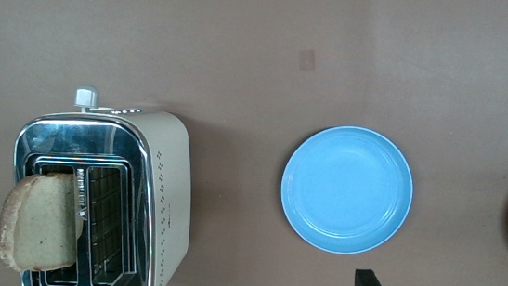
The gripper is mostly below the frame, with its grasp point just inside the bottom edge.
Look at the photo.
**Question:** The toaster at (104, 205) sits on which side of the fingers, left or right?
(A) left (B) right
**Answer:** A

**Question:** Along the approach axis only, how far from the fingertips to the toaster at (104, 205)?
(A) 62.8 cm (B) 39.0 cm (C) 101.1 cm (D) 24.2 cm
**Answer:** D

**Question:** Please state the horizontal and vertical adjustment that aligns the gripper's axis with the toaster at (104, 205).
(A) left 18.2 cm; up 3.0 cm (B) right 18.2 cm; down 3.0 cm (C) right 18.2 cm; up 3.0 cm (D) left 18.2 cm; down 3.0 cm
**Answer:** D

